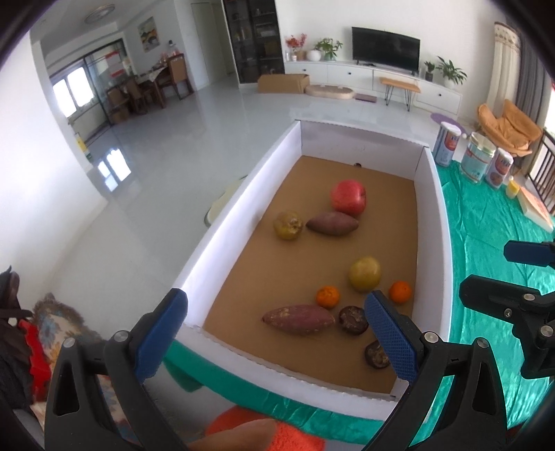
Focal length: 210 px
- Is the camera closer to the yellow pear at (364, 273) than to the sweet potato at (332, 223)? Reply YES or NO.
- YES.
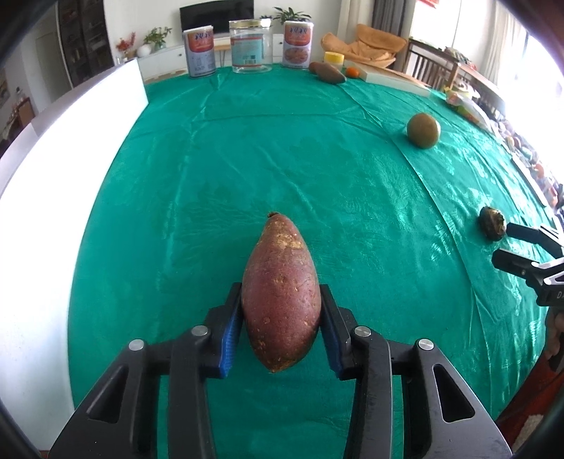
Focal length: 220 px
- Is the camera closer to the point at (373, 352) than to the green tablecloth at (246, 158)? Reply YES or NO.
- YES.
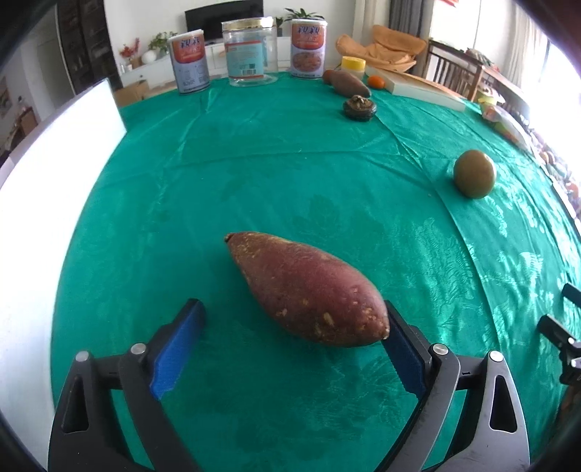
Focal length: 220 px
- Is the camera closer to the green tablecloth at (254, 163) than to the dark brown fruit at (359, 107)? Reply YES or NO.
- YES.
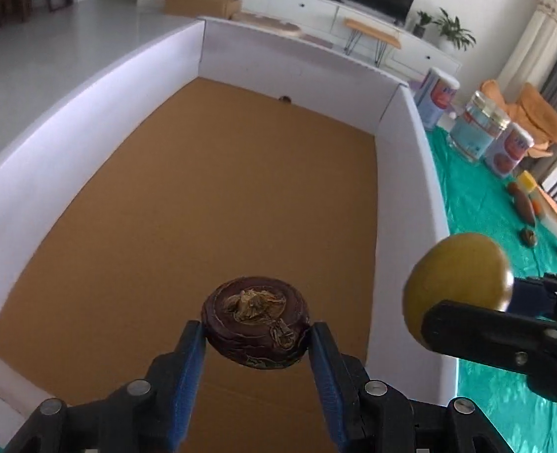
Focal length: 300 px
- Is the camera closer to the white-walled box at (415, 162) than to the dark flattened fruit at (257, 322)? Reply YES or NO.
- NO.
